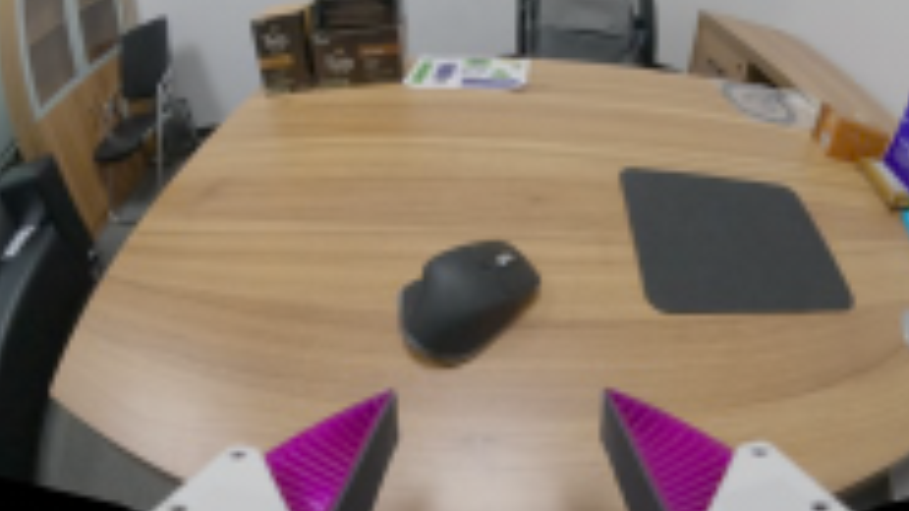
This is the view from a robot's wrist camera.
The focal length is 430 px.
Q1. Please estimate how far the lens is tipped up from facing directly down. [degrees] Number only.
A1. 44

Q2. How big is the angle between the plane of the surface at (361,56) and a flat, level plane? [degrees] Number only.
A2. 89

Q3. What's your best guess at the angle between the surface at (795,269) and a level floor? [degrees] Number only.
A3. 0

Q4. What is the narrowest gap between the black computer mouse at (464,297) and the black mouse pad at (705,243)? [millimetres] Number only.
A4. 97

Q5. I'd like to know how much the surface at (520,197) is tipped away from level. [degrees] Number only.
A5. 0

